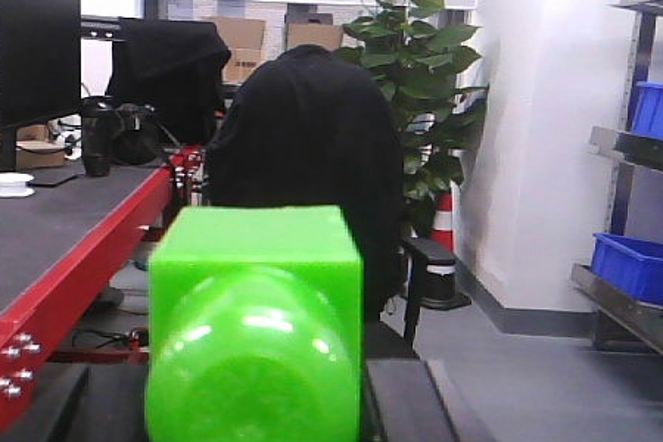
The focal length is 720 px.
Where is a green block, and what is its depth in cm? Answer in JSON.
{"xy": [255, 288], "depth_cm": 9.4}
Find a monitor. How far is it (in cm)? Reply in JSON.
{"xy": [36, 25], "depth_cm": 170.3}
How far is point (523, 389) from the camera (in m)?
2.473
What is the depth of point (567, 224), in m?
2.839
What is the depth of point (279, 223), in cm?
11.9
